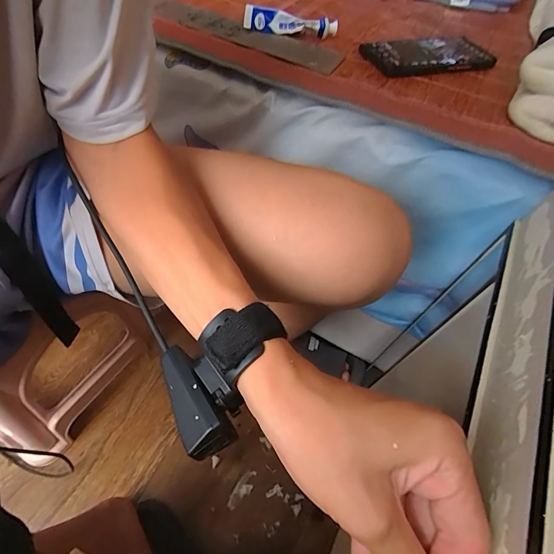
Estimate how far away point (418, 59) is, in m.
0.46
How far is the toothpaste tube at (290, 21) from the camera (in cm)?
49.4
